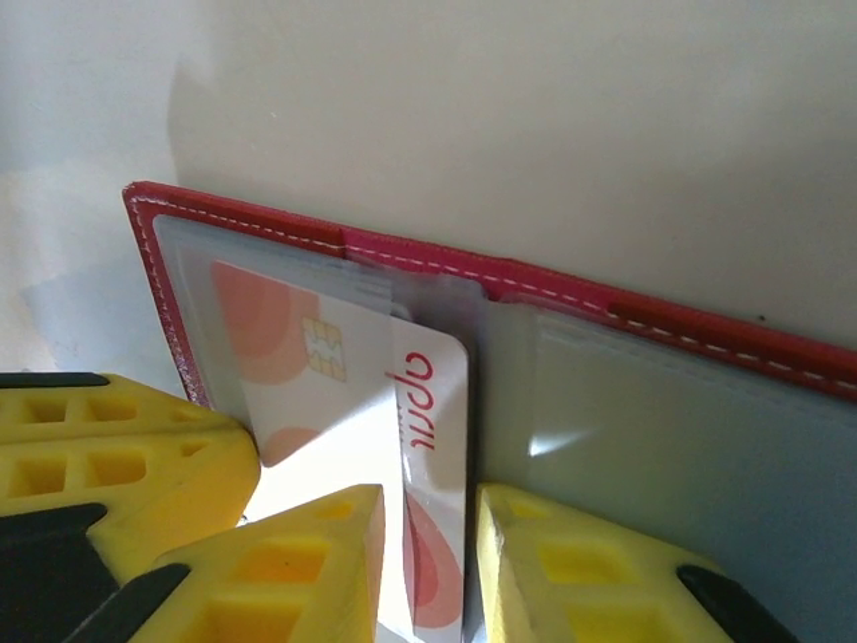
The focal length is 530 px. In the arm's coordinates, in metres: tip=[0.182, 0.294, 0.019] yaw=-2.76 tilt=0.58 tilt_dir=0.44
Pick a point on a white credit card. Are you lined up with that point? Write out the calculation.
White credit card: pixel (435, 403)
Where the gripper would land: (437, 504)
Offset right in the image ≈ -0.001 m
Offset up in the image ≈ 0.022 m
Image right, in the arm's axes = (cos(yaw), sin(yaw)) = (cos(-2.76), sin(-2.76)) = (-0.928, -0.372)
Image up, in the arm's axes = (-sin(yaw), cos(yaw)) = (0.372, -0.928)
Move = offset right · image right + offset up · image up = -0.001 · (-0.928, -0.372) + 0.022 · (0.372, -0.928) = (0.009, -0.020) m
New position = tip + move = (0.182, 0.294) + (0.009, -0.020) = (0.191, 0.274) m
Length of the move = √(0.009² + (-0.020)²) = 0.022 m
Lined up (within 0.02 m)? 0.022 ≥ 0.02, so no
